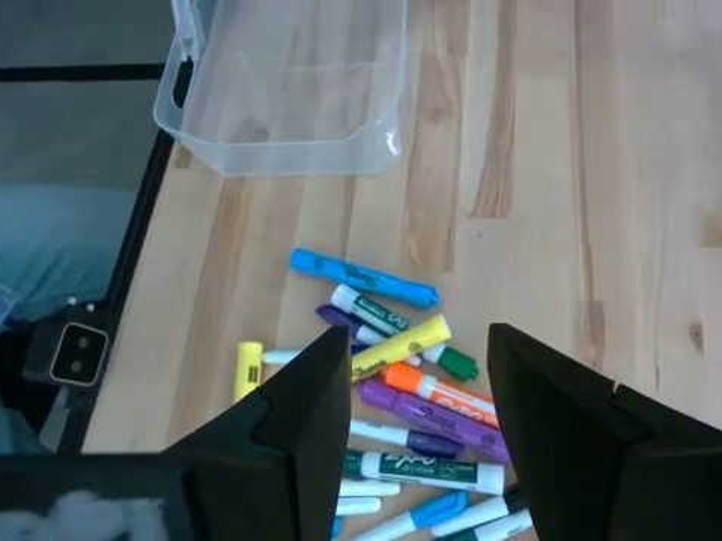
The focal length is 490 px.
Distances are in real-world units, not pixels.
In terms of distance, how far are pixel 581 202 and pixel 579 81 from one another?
119 mm

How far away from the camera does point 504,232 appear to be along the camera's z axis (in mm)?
381

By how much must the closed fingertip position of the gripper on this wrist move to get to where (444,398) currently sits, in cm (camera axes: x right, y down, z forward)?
(4.1, 7.0, 22.2)

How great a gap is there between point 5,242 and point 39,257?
48mm

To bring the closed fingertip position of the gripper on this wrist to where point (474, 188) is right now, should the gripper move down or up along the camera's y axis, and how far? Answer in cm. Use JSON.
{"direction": "up", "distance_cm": 8.5}

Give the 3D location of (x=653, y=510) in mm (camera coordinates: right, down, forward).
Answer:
(32, 27, 52)

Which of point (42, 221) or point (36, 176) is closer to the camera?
point (42, 221)

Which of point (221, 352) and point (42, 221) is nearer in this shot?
point (221, 352)

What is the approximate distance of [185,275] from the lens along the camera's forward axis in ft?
1.39

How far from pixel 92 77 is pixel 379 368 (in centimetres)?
187.0

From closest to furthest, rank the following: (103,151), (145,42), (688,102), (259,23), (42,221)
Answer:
(688,102)
(259,23)
(42,221)
(103,151)
(145,42)

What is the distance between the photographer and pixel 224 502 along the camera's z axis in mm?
41

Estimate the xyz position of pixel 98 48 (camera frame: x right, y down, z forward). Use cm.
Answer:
(-95.7, -81.1, 181.2)

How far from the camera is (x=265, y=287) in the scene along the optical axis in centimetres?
40.4

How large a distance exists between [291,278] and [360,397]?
0.376ft

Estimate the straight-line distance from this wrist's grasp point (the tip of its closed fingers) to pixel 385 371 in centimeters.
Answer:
24.2

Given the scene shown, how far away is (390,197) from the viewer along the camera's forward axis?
1.351 ft

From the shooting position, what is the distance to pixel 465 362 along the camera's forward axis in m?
0.34

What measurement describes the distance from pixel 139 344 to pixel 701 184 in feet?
1.52

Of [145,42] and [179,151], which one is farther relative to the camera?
[145,42]

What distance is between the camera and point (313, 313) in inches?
15.27

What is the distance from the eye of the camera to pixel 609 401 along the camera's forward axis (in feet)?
0.22

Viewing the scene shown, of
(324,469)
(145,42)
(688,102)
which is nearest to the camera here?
(324,469)

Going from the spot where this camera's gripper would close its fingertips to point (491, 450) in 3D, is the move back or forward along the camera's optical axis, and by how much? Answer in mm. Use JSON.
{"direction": "forward", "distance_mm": 205}

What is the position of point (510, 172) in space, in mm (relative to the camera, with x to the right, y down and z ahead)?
(124, -82, 399)

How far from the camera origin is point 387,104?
44.6 centimetres

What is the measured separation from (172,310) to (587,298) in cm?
32.8
